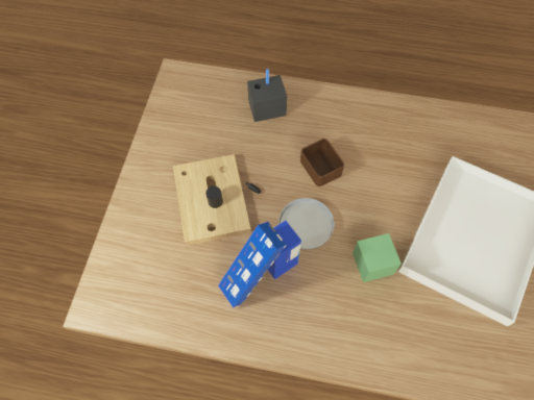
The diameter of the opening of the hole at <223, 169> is 18 millimeters.
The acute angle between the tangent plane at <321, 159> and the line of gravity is 90°.
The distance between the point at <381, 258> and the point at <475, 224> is 237 millimeters.
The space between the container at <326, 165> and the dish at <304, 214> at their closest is 41 millimeters.
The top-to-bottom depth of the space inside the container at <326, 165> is 35 millimeters.
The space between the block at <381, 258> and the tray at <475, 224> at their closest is 11 millimeters.
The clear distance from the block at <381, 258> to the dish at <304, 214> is 52 millimeters.
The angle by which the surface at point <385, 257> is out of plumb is 90°.
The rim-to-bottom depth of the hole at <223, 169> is 8 millimeters.
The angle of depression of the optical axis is 63°.
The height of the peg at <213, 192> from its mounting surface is 38 millimeters.
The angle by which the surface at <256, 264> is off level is 59°.
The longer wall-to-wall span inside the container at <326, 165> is 75 millimeters.
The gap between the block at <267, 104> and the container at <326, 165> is 112 millimeters.
